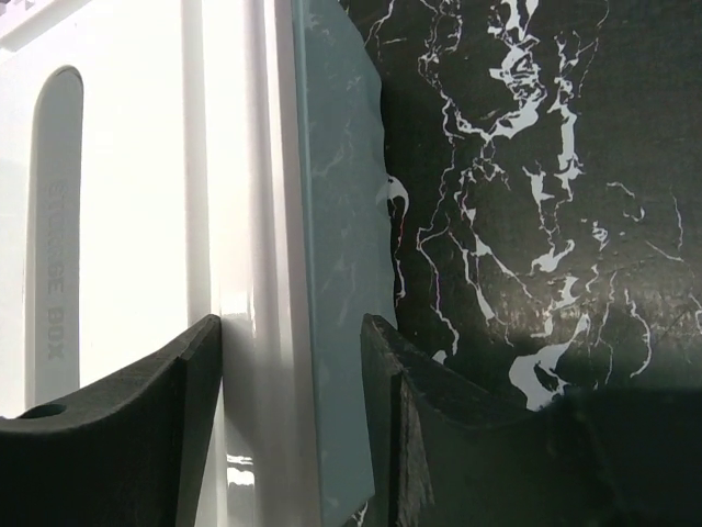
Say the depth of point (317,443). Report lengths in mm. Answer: ~133 millimeters
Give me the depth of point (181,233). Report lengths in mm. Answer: ~152 millimeters
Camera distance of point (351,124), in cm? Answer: ~24.5 centimeters
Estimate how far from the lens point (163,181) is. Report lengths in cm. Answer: ~15.9 centimeters
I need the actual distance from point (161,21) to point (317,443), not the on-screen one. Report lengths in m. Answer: ~0.154 meters
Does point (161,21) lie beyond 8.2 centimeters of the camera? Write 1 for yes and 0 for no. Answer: 1
